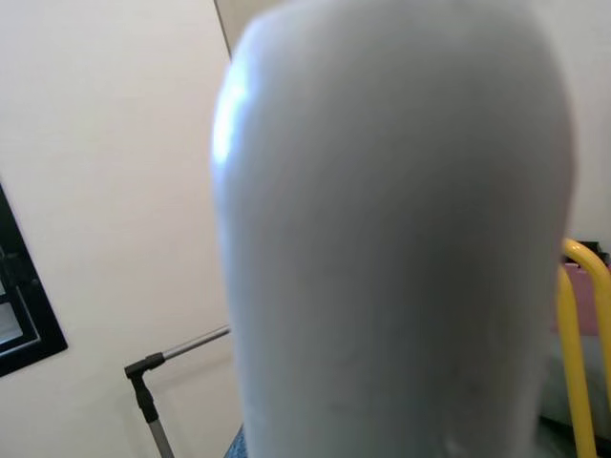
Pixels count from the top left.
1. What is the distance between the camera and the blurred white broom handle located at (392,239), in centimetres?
8.5 cm
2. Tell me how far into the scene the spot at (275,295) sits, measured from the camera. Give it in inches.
3.7 in
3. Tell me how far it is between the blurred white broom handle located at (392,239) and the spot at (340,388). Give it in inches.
1.4 in
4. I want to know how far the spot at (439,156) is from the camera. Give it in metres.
0.096 m
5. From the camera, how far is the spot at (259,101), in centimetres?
10.7 cm
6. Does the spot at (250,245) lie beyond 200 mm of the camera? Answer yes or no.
No
